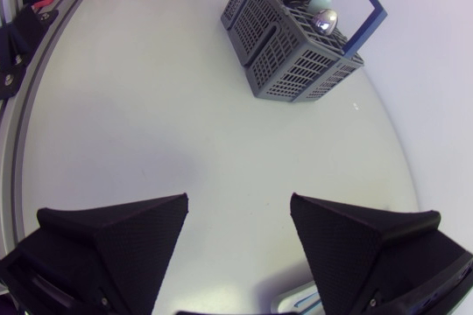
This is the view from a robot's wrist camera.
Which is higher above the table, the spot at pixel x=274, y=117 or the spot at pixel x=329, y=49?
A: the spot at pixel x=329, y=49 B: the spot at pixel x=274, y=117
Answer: A
